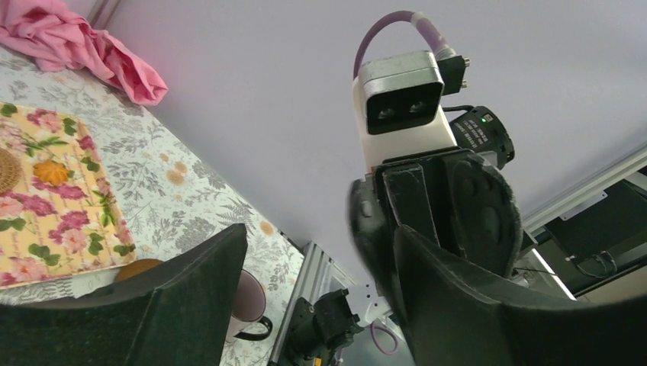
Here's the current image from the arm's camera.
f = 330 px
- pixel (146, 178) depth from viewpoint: 24.2 inches
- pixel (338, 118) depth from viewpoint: 30.0 inches
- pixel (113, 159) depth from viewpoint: 23.0 inches
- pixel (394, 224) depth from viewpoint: 7.5 inches
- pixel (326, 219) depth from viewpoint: 34.3 inches
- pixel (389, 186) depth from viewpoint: 7.3 inches
